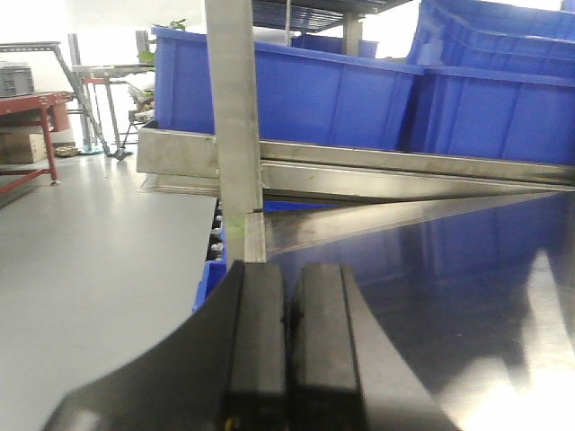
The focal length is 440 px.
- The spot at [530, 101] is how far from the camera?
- ~73.7 centimeters
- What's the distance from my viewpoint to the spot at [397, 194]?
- ~70.3 centimeters
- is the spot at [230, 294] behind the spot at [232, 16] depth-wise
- No
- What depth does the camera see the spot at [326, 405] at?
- ~7.1 centimeters
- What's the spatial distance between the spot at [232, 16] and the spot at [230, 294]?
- ~54.7 centimeters
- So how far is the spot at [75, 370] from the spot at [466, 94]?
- ~127.3 centimeters
